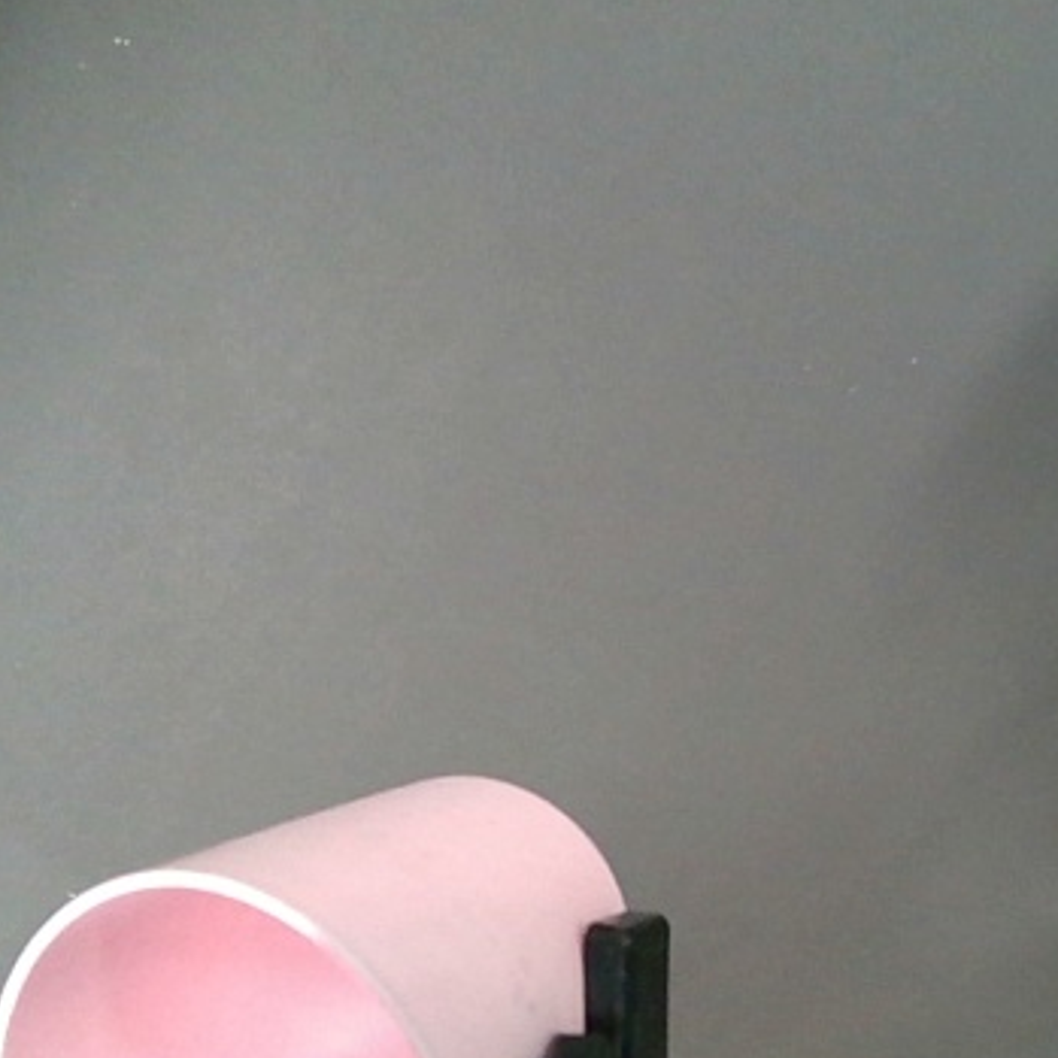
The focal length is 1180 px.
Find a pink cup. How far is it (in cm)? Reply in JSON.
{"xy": [253, 1007], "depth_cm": 19.5}
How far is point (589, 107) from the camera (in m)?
0.470
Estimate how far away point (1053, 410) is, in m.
0.501
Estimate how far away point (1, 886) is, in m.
0.664
